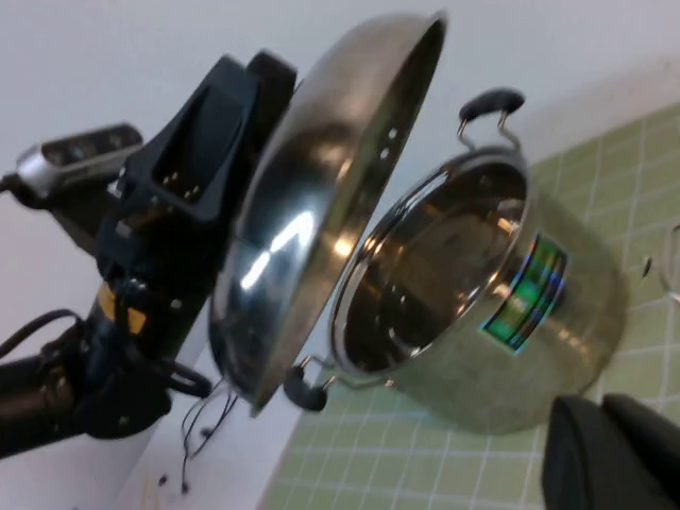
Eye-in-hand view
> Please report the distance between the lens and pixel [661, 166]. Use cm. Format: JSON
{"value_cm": 54.3}
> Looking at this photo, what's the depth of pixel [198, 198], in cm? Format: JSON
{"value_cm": 30.1}
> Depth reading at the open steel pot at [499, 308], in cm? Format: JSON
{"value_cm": 41.8}
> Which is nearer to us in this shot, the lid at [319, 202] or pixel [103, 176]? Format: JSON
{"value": "lid at [319, 202]"}
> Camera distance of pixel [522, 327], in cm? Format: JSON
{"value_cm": 43.0}
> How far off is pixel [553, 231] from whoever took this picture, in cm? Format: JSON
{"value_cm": 44.1}
